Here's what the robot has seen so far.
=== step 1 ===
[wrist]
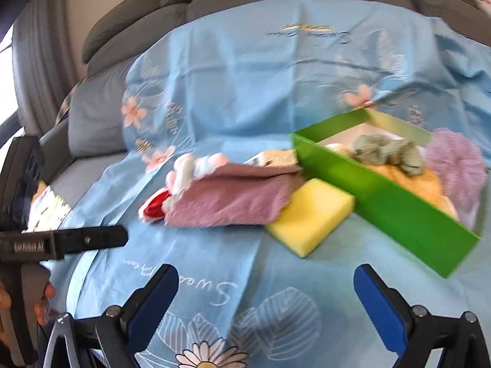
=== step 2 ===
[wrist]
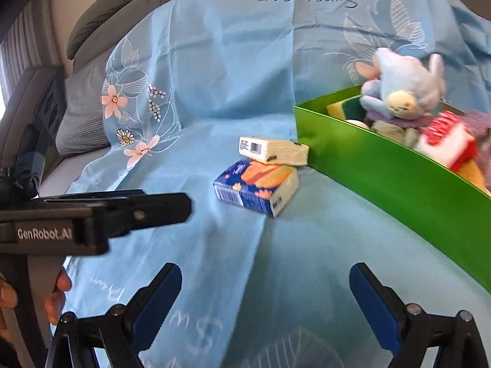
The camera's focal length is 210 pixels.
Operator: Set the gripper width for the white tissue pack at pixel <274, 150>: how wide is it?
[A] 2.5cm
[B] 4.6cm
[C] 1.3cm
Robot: A
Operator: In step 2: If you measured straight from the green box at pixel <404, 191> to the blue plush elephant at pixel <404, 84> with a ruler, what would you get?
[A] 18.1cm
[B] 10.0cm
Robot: B
